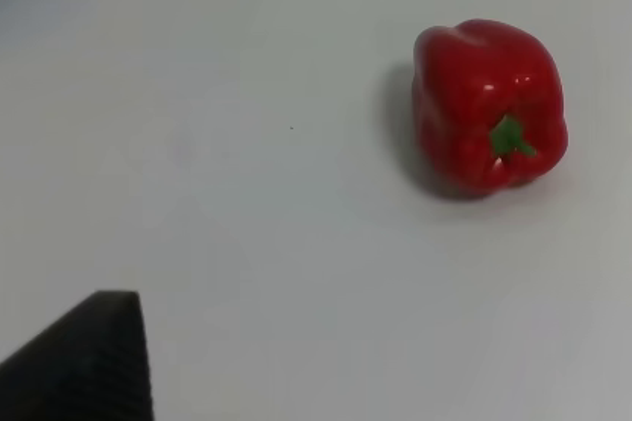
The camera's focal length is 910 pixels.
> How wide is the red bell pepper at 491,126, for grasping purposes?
7.5 centimeters
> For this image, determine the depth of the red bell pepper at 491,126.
I'd say 43.7 centimeters.
